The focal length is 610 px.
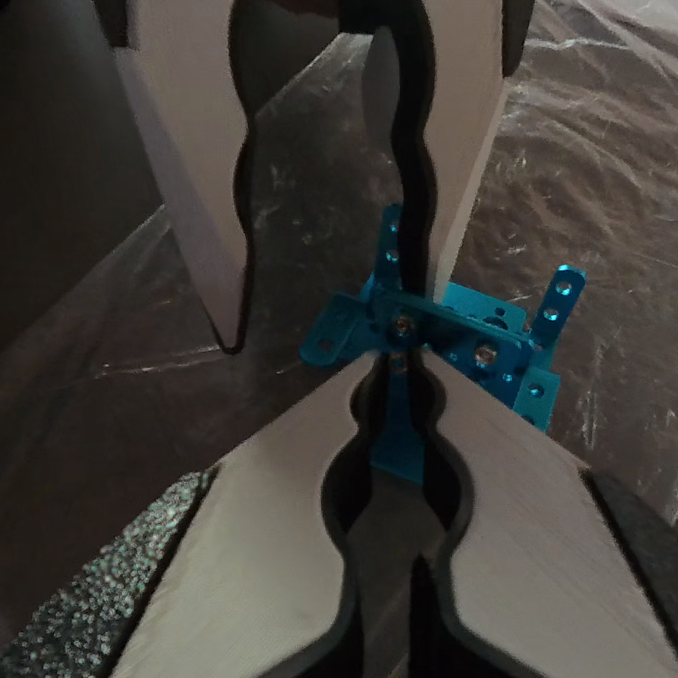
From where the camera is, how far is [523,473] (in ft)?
0.294

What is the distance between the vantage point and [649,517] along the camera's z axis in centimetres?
7.9

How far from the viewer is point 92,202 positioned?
0.196m

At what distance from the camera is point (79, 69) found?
0.215 m

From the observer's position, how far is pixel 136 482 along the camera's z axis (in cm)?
16.1

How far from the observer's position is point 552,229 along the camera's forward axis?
7.78 inches

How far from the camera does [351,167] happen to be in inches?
8.04

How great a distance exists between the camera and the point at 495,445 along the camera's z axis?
3.82 inches
